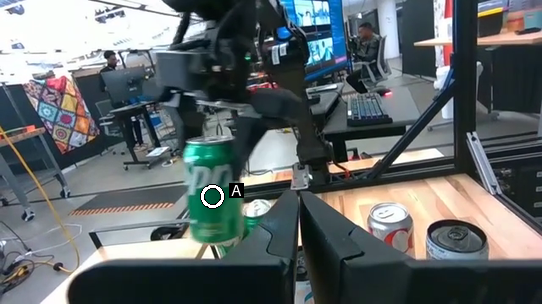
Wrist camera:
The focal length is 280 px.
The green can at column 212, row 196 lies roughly 21 centimeters from the fingertips.
